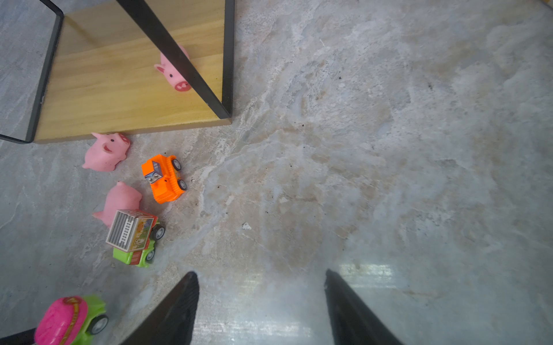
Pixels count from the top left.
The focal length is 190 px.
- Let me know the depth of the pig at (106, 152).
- I'd estimate 21.2 centimeters.
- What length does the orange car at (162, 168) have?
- It measures roughly 4.6 centimeters.
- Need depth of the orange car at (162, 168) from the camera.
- 19.3 centimeters.
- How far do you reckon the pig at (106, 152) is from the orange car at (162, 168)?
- My estimate is 7.5 centimeters.
